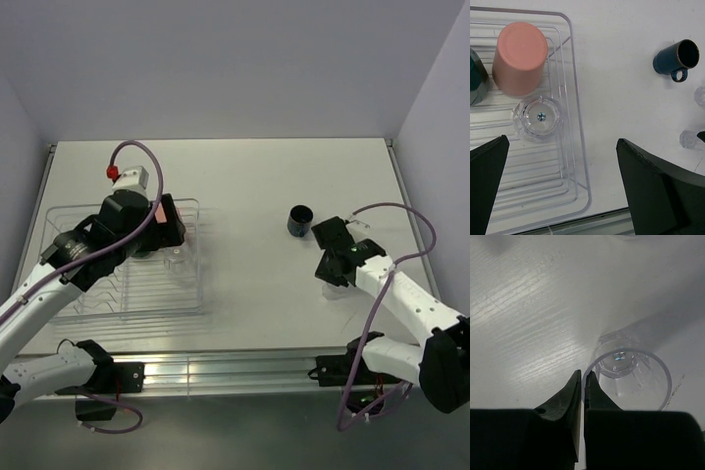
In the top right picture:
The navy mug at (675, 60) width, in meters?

Approximately 0.072 meters.

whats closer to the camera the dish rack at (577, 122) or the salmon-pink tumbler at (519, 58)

The salmon-pink tumbler.

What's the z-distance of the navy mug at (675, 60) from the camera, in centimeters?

Approximately 40.4 centimeters.

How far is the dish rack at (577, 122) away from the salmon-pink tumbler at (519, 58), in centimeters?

Approximately 21.3 centimeters.

